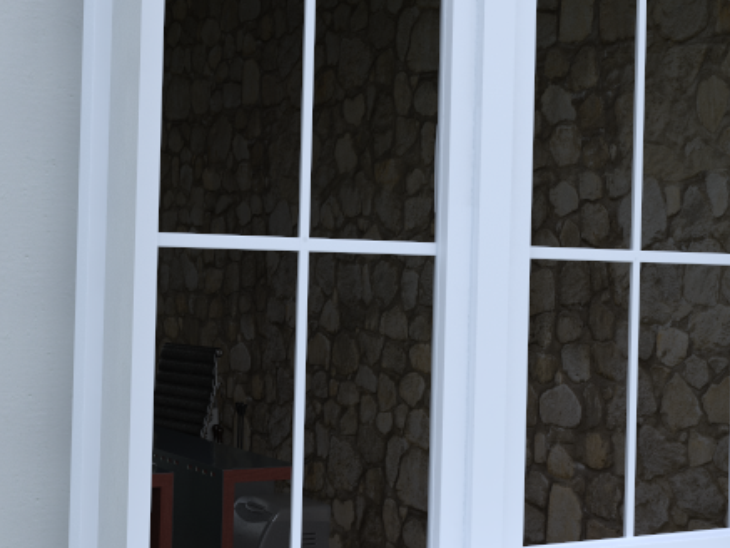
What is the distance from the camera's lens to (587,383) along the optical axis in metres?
4.75

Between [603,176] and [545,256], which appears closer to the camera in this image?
[545,256]

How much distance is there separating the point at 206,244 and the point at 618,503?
2.51 m

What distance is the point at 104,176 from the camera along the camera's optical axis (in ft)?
7.61

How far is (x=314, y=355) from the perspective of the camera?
21.0 ft

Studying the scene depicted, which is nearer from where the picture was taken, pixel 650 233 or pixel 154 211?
pixel 154 211

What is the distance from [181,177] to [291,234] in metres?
1.31

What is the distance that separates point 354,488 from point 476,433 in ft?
11.3

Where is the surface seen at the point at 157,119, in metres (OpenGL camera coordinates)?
(-0.33, 0.25, -2.38)

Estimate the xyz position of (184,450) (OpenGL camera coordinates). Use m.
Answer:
(-0.61, -0.60, -5.05)

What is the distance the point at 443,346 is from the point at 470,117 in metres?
0.42

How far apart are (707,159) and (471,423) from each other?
1893mm

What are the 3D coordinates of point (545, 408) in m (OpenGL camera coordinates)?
(0.60, -0.45, -4.93)

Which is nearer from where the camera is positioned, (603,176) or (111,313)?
(111,313)

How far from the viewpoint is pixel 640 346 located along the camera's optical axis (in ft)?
14.8

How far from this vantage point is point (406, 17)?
5766 mm

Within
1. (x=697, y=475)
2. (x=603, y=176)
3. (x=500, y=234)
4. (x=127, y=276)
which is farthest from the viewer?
(x=603, y=176)

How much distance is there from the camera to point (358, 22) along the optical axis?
20.0ft

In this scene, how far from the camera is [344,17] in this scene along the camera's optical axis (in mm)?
6208

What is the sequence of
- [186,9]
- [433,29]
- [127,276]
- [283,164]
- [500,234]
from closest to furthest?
[127,276] → [500,234] → [433,29] → [283,164] → [186,9]

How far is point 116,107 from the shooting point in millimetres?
2298

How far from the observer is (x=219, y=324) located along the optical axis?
7258mm

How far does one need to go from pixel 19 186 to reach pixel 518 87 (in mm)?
927
